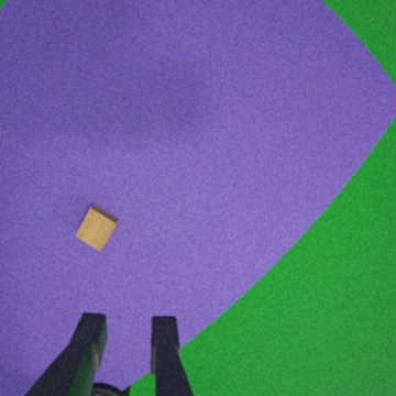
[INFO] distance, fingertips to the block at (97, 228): 275 millimetres
